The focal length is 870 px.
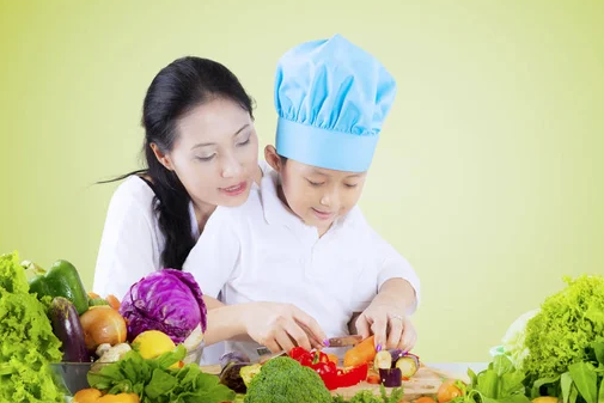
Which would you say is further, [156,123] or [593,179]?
[593,179]

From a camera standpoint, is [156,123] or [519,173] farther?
[519,173]

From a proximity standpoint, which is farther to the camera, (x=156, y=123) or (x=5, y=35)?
(x=5, y=35)

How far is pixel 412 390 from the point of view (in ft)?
6.23

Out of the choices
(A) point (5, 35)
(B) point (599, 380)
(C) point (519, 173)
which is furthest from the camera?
(C) point (519, 173)

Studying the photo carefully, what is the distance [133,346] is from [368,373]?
2.15ft

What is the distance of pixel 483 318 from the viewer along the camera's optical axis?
449 centimetres

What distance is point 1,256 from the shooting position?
152cm

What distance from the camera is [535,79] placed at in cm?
440

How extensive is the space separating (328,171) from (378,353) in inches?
23.3

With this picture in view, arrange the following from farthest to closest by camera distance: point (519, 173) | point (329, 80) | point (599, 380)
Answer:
point (519, 173) → point (329, 80) → point (599, 380)

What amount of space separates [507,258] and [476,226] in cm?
24

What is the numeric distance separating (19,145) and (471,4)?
226 cm

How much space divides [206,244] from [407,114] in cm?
194

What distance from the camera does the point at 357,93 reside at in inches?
93.1

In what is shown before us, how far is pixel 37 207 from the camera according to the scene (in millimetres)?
3858

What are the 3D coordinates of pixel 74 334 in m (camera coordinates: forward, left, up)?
(1.53, 0.40, -0.23)

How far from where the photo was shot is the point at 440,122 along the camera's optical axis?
170 inches

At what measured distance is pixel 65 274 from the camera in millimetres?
1644

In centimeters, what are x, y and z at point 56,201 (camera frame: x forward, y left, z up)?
(388, 109, 0)

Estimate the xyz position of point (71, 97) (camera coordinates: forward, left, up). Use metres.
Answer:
(3.81, 1.01, 0.45)

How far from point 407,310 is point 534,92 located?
7.02 feet

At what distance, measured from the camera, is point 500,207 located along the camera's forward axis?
448 centimetres
